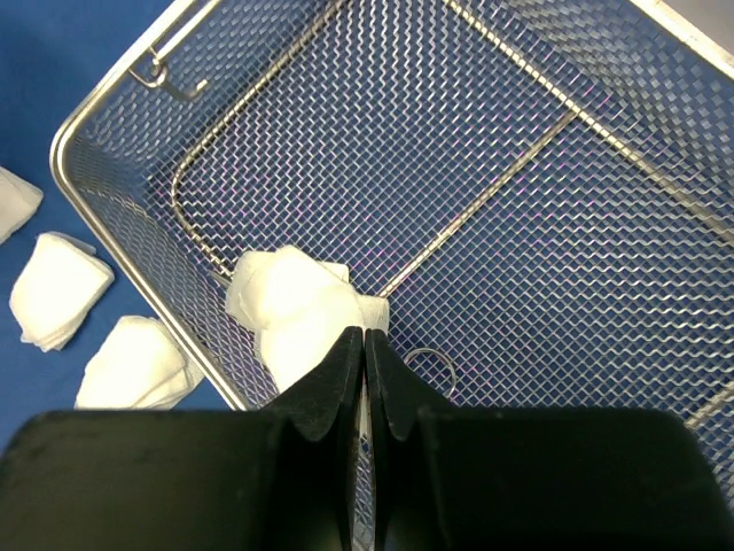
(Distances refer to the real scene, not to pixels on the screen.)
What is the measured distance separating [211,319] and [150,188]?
0.349 feet

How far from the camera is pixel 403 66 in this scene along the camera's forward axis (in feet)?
0.870

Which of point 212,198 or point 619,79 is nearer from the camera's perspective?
point 619,79

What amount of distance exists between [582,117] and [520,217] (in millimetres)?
64

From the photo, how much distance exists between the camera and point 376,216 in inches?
10.32

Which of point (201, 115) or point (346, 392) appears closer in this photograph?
point (346, 392)

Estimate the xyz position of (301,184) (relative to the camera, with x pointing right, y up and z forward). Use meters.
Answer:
(-0.038, 0.054, 0.273)

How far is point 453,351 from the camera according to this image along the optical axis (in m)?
0.246

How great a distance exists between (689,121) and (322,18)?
0.694ft

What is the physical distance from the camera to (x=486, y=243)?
24.8 cm

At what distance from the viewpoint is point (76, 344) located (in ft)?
0.957

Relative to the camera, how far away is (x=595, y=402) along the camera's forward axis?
9.11 inches

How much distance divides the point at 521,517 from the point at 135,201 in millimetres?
294

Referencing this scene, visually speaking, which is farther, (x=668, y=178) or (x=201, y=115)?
(x=201, y=115)

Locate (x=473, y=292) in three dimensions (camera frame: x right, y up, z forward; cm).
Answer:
(5.9, -1.0, 24.7)

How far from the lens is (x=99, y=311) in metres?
0.290

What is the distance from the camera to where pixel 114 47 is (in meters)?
0.303
